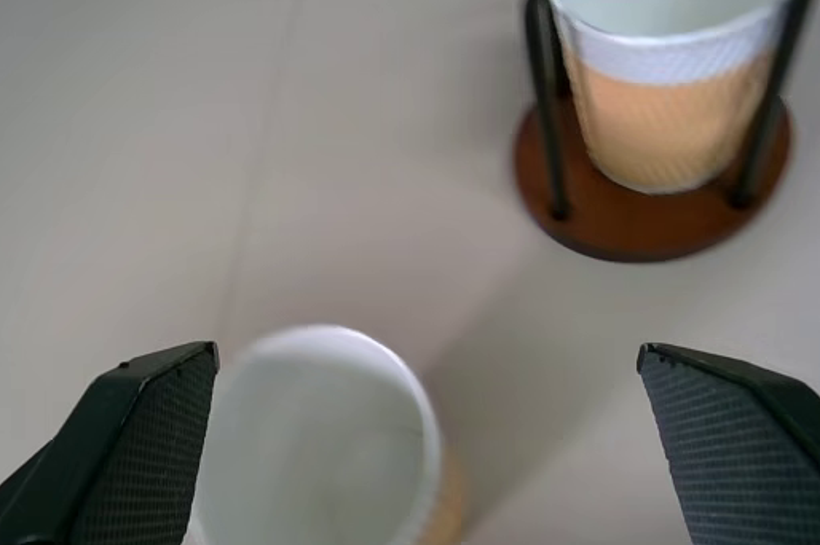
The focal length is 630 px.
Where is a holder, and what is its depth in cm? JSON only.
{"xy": [605, 220], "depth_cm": 24.4}
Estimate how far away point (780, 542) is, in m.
0.07
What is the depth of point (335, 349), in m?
0.19
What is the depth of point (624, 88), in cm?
19.8
